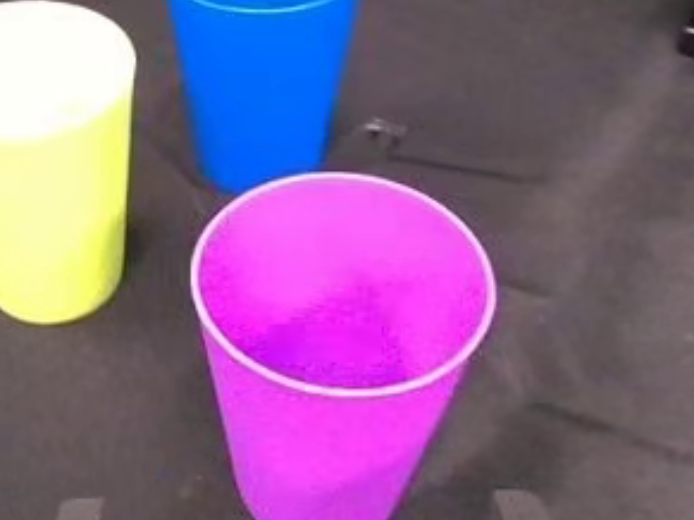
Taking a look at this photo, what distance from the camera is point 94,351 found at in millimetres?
280

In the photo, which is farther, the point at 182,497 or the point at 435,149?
the point at 435,149

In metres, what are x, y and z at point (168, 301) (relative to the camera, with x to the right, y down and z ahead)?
(-0.057, 0.013, 0.297)

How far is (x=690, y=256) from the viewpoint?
0.333 m

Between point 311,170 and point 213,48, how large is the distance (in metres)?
0.070

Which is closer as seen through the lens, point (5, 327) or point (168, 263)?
point (5, 327)

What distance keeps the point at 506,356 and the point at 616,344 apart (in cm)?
3.5

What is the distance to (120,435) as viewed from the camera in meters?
0.262

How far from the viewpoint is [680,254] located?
13.11 inches

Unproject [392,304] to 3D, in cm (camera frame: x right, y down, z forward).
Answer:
(1.1, 1.1, 24.1)

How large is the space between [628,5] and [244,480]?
0.311 m

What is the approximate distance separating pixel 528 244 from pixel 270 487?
0.145 m

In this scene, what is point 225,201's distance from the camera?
0.330m

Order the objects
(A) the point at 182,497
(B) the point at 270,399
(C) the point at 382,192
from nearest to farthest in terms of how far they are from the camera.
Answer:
(B) the point at 270,399 < (C) the point at 382,192 < (A) the point at 182,497

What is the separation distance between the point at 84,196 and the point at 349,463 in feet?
0.336

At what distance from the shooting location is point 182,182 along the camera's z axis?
336 millimetres

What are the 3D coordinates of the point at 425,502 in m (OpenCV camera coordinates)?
(0.020, 0.065, 0.258)

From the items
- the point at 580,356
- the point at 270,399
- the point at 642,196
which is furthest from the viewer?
the point at 642,196

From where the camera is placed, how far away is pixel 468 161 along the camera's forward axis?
357mm

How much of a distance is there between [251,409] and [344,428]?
2.1 centimetres

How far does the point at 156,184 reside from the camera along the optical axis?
334mm

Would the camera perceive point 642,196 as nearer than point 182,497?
No

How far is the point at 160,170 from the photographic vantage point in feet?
1.112
